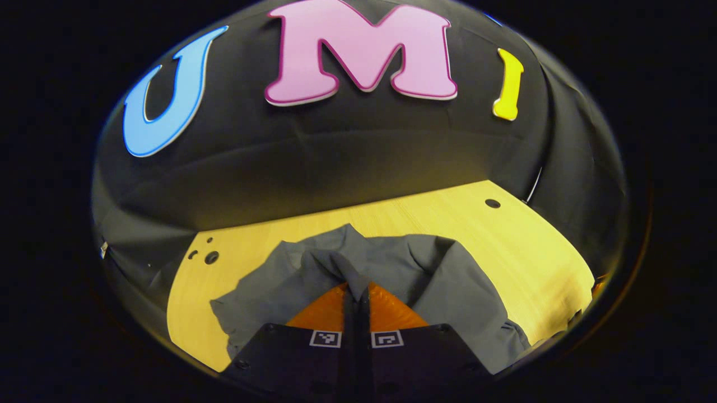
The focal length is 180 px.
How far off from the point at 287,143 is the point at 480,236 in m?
0.47

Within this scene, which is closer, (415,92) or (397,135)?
(415,92)

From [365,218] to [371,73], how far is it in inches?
14.50

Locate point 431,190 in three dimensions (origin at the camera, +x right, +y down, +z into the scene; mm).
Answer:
(216, -49, 498)

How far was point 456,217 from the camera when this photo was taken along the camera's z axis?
41.2 centimetres

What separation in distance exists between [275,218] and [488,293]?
524 mm

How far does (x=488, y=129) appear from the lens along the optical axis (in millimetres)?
350

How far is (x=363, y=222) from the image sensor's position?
0.44m

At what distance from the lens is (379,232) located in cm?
40.4

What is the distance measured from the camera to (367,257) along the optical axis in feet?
1.11

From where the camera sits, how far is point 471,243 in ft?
1.09

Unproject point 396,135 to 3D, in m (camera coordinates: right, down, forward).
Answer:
(0.078, -0.161, 0.331)

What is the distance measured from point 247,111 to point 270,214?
306 millimetres

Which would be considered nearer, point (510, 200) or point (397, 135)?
point (397, 135)

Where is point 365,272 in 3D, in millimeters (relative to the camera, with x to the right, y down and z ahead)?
(14, 139, 308)

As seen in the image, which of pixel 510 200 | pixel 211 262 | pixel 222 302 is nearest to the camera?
pixel 222 302

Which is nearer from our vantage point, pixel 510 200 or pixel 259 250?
pixel 259 250

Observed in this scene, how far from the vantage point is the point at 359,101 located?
26.2 cm

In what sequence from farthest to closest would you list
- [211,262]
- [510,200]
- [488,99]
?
1. [510,200]
2. [211,262]
3. [488,99]

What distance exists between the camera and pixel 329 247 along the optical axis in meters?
0.37

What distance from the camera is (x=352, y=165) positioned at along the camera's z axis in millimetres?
371

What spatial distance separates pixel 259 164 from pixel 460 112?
45.4 cm

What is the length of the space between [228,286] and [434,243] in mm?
460
